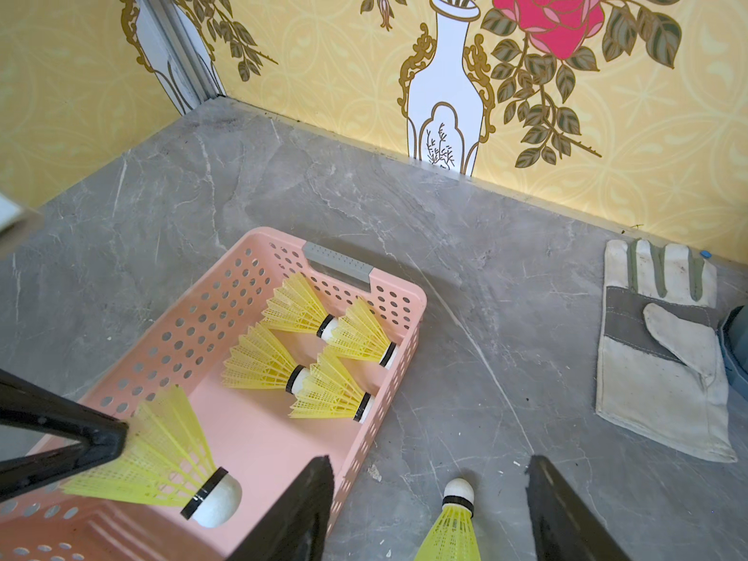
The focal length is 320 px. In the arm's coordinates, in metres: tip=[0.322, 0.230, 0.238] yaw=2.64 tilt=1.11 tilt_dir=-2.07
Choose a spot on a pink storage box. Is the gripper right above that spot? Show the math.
Pink storage box: pixel (50, 531)
Going straight down, the gripper lands at: (421, 525)
Error right in the image ~ -0.284 m
Error up in the image ~ -0.009 m
Image right, in the arm's axes = (cos(yaw), sin(yaw)) = (cos(2.64), sin(2.64)) = (-0.877, 0.481)
Image up, in the arm's axes = (-sin(yaw), cos(yaw)) = (-0.481, -0.877)
Move = error right * image right + error up * image up = -0.284 * (-0.877, 0.481) + (-0.009) * (-0.481, -0.877) = (0.253, -0.129) m
Goal = tip + move = (0.322, 0.230) + (0.253, -0.129) = (0.575, 0.101) m
Length of the move = sqrt(0.253**2 + (-0.129)**2) = 0.284 m
Lined up (within 0.02 m)? 0.284 >= 0.02, so no
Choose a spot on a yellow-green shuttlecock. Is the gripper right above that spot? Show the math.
Yellow-green shuttlecock: pixel (164, 471)
Going straight down, the gripper lands at: (421, 525)
Error right in the image ~ -0.131 m
Error up in the image ~ 0.012 m
Image right, in the arm's axes = (cos(yaw), sin(yaw)) = (cos(2.64), sin(2.64)) = (-0.877, 0.481)
Image up, in the arm's axes = (-sin(yaw), cos(yaw)) = (-0.481, -0.877)
Move = error right * image right + error up * image up = -0.131 * (-0.877, 0.481) + 0.012 * (-0.481, -0.877) = (0.109, -0.074) m
Goal = tip + move = (0.322, 0.230) + (0.109, -0.074) = (0.431, 0.156) m
Length of the move = sqrt(0.109**2 + (-0.074)**2) = 0.132 m
Lined up (within 0.02 m)? 0.132 >= 0.02, so no
